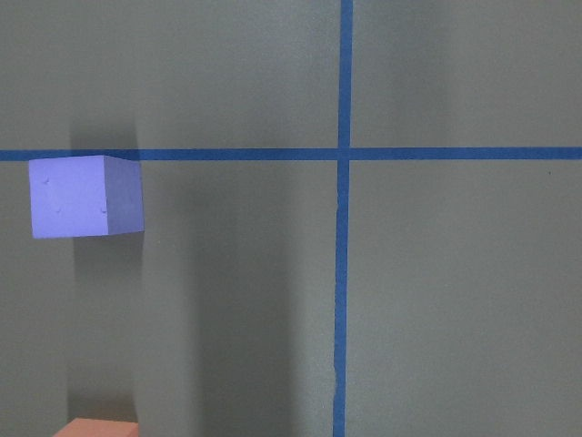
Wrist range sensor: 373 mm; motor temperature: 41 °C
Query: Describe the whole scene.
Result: A gray surface is seen from above, with two blue lines crossing each other. A purple block sits on the left, and part of a salmon-colored object shows at the bottom left edge. Soft shadows fall across the surface.
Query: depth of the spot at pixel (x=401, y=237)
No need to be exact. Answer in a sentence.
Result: I'd say 0.35 metres.
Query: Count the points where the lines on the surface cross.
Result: One crossing.
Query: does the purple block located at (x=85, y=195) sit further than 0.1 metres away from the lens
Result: yep
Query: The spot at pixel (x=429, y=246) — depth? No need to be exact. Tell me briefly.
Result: Roughly 0.35 metres.
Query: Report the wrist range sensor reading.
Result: 373 mm
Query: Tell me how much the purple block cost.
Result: Can't tell from the photo.
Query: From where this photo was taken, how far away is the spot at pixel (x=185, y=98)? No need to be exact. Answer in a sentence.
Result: The camera is 0.37 metres from the spot at pixel (x=185, y=98).
